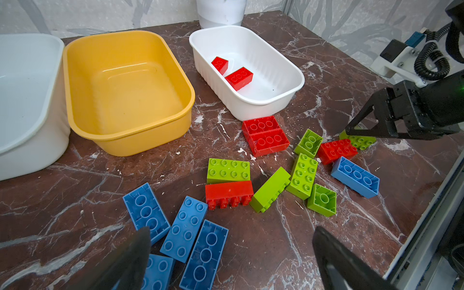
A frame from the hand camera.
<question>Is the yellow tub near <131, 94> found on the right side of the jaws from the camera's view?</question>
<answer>No</answer>
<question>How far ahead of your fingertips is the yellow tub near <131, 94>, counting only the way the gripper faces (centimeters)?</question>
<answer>Looks like 27.0 cm.</answer>
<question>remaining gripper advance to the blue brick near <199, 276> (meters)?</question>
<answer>Around 0.035 m forward.</answer>
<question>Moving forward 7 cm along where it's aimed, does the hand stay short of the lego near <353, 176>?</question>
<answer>Yes</answer>
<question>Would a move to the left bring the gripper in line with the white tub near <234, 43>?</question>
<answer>No</answer>
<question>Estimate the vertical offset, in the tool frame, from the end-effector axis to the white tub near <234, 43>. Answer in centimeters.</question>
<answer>The gripper should go 11.6 cm up.</answer>
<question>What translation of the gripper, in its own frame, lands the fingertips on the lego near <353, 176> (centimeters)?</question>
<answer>The gripper should go 20.2 cm right, 7.5 cm down and 15.1 cm forward.</answer>
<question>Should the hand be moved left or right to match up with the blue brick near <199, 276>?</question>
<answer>Confirmed: left.</answer>
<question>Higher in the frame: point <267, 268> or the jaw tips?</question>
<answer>The jaw tips are higher in the frame.</answer>
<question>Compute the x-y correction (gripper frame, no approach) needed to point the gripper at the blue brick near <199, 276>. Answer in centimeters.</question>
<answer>You'd move 3.3 cm left and 10.7 cm down.</answer>
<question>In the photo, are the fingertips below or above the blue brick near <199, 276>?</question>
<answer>In the photo, the fingertips are above the blue brick near <199, 276>.</answer>
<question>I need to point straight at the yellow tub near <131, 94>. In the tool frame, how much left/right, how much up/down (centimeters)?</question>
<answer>You'd move 19.3 cm left and 2.6 cm up.</answer>
